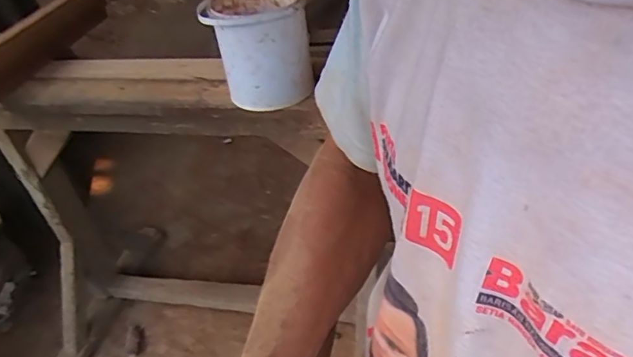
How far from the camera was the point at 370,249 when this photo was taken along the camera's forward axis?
1.427 feet

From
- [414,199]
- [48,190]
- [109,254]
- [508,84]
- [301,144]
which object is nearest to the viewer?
[508,84]

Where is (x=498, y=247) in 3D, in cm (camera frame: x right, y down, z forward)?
(7.7, 2.9, 21.8)

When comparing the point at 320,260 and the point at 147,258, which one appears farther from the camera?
the point at 147,258

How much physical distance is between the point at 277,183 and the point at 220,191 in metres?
0.224

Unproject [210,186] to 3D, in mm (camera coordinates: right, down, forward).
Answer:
(-417, 31, 2038)

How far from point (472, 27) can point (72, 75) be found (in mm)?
1217

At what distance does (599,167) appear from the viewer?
0.165m

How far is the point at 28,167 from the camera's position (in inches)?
52.25

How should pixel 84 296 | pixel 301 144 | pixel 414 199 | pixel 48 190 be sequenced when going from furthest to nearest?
pixel 84 296
pixel 48 190
pixel 301 144
pixel 414 199

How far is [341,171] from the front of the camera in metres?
0.425

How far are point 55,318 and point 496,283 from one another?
5.983 feet

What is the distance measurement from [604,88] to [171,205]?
1911 mm

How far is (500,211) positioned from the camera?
208 millimetres

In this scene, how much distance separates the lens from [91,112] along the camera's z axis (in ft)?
3.656

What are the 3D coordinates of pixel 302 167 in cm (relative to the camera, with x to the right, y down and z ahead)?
(-5.4, -4.6, 207.9)

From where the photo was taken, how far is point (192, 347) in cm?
149.7

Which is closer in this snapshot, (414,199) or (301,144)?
(414,199)

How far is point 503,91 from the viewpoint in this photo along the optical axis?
189 millimetres

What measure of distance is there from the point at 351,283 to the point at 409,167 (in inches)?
6.66

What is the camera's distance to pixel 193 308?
5.247ft

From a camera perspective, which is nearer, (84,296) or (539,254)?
(539,254)

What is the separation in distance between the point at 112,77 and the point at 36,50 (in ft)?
0.785
